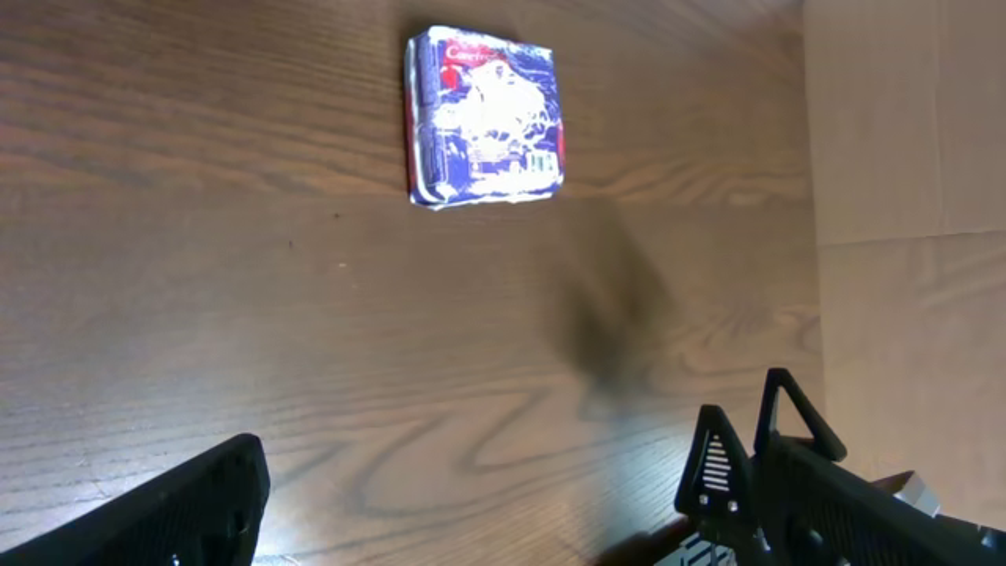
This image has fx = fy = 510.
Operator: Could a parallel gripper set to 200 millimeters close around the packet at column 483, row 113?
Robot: yes
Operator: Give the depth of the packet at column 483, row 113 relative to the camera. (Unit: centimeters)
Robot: 37
